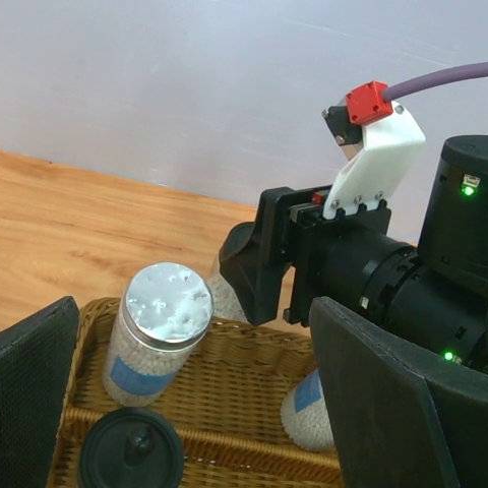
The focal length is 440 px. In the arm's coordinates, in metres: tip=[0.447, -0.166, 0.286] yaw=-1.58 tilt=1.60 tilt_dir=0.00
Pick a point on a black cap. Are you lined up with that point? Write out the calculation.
Black cap: at (132, 456)
Where the gripper would land, going straight down: (146, 426)
Gap right in the image ≈ -0.004 m
Gap up in the image ≈ -0.011 m
Image right, in the arm's axes = (cos(yaw), sin(yaw)) = (cos(-1.58), sin(-1.58)) = (-0.009, -1.000)
Image up, in the arm's axes = (-sin(yaw), cos(yaw)) = (1.000, -0.009)
Move = gap right × image right + gap up × image up = -0.004 × (-0.009, -1.000) + (-0.011) × (1.000, -0.009) = (-0.011, 0.004) m
New position = tip + move = (0.447, -0.166) + (-0.011, 0.004) = (0.436, -0.162) m
Length of the move = √((-0.011)² + 0.004²) = 0.012 m
Lined up (within 0.02 m)? 0.012 < 0.02, so yes
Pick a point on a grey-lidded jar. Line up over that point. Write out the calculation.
Grey-lidded jar: at (165, 304)
Where the gripper would land, going straight down: (146, 426)
Gap right in the image ≈ 0.002 m
Gap up in the image ≈ 0.070 m
Image right, in the arm's axes = (cos(yaw), sin(yaw)) = (cos(-1.58), sin(-1.58)) = (-0.009, -1.000)
Image up, in the arm's axes = (-sin(yaw), cos(yaw)) = (1.000, -0.009)
Move = gap right × image right + gap up × image up = 0.002 × (-0.009, -1.000) + 0.070 × (1.000, -0.009) = (0.070, -0.003) m
New position = tip + move = (0.447, -0.166) + (0.070, -0.003) = (0.517, -0.169) m
Length of the move = √(0.070² + (-0.003)²) = 0.070 m
Lined up before moving (within 0.02 m)? 0.070 ≥ 0.02, so no
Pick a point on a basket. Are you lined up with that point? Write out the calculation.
Basket: at (249, 363)
Where the gripper would land, going straight down: (146, 426)
Gap right in the image ≈ 0.106 m
Gap up in the image ≈ 0.114 m
Image right, in the arm's axes = (cos(yaw), sin(yaw)) = (cos(-1.58), sin(-1.58)) = (-0.009, -1.000)
Image up, in the arm's axes = (-sin(yaw), cos(yaw)) = (1.000, -0.009)
Move = gap right × image right + gap up × image up = 0.106 × (-0.009, -1.000) + 0.114 × (1.000, -0.009) = (0.113, -0.107) m
New position = tip + move = (0.447, -0.166) + (0.113, -0.107) = (0.560, -0.273) m
Length of the move = √(0.113² + (-0.107)²) = 0.156 m
Lined up (within 0.02 m)? 0.156 ≥ 0.02, so no
